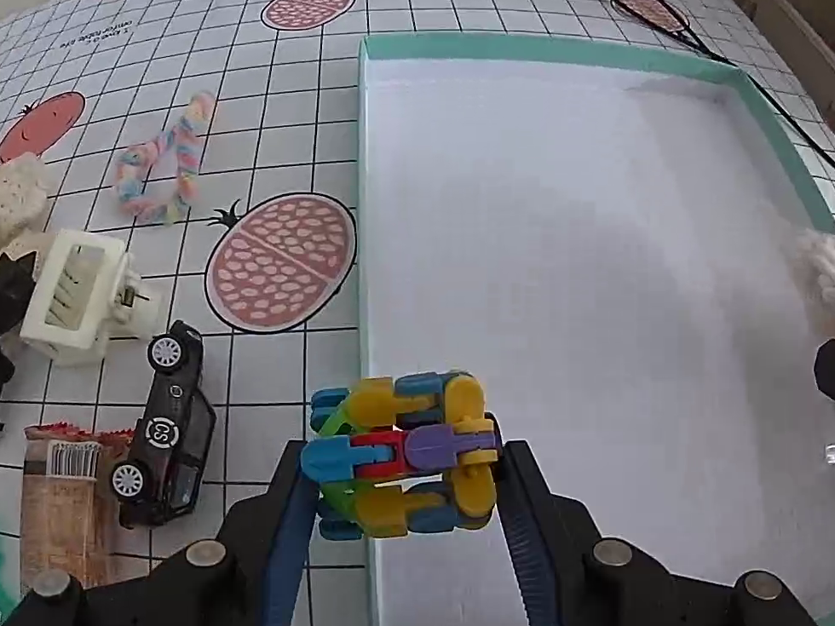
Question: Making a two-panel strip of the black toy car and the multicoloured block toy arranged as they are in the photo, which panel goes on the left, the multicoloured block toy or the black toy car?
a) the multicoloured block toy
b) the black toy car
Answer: b

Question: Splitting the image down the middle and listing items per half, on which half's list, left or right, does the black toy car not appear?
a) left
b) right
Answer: b

